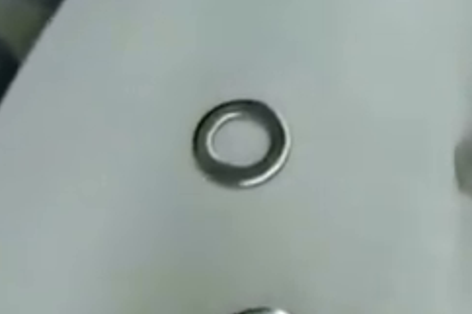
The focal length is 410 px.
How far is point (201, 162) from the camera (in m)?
0.15
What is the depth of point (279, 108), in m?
0.16
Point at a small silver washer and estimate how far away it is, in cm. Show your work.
Pixel: (238, 176)
Opposite edges: (194, 143), (289, 143)
Span in the image = 289 - 194 = 95 px
Physical span ≈ 3.6 cm
Depth = focal length × physical span / span in the image = 410 × 3.6 / 95 = 15.5 cm
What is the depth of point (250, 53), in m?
0.17
